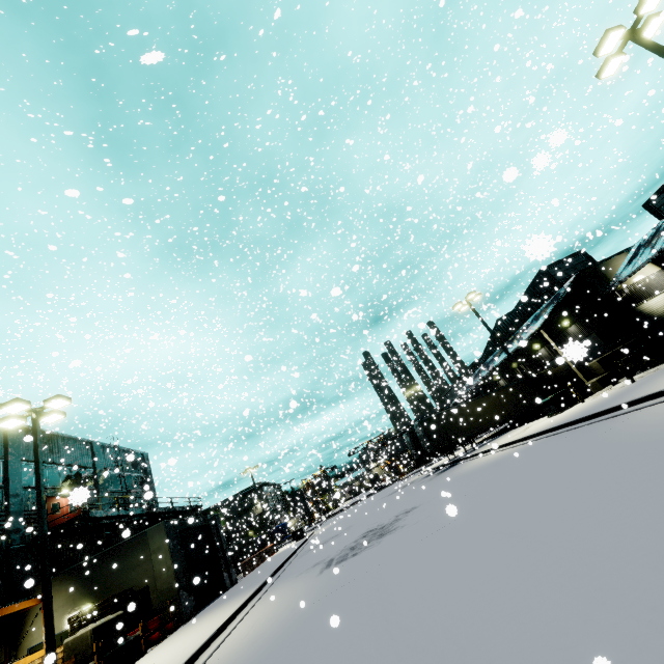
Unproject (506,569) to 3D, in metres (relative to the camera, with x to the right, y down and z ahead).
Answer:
(2.48, 3.37, 4.72)

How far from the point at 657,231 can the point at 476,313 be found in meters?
13.9

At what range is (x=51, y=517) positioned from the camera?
21688mm

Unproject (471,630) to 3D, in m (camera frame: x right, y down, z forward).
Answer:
(1.56, 3.34, 3.71)

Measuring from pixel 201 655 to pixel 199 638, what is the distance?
1688 millimetres

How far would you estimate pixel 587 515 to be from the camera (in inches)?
199

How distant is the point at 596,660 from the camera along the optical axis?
1.98 metres

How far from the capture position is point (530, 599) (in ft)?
12.1

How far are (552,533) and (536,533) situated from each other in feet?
1.19

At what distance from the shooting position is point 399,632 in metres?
4.55

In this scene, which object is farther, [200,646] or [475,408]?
[475,408]

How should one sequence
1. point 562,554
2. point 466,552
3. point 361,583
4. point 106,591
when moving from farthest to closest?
1. point 106,591
2. point 361,583
3. point 466,552
4. point 562,554

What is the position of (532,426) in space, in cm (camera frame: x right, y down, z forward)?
(1295, 613, 2142)

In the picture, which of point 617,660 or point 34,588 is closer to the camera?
point 617,660

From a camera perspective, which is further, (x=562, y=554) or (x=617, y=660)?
(x=562, y=554)

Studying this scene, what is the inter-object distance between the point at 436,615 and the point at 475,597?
0.59 m

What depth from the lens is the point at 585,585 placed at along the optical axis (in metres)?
3.42

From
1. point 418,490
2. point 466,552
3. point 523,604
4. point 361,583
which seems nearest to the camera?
point 523,604

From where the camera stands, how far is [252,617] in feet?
35.6

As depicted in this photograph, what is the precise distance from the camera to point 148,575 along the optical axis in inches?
691

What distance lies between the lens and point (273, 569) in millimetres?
20172

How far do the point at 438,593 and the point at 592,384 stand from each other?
22.9 m

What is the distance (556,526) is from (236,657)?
749 centimetres
